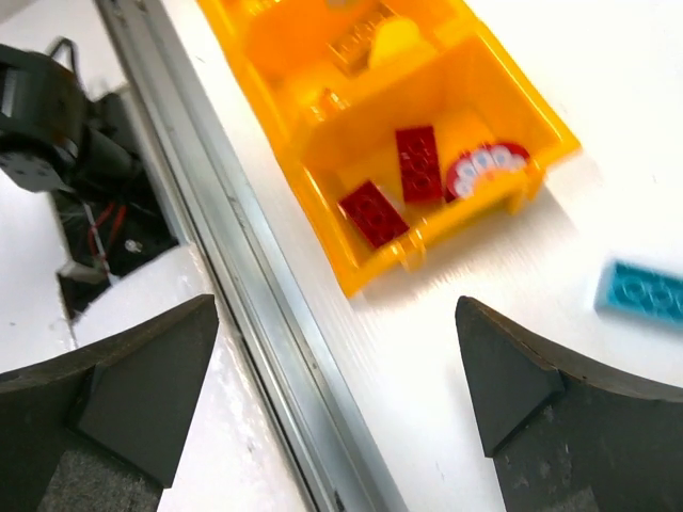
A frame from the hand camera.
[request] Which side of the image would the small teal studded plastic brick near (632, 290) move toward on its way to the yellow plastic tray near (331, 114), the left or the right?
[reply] left
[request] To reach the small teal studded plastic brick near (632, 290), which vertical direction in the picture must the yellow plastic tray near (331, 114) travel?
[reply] down
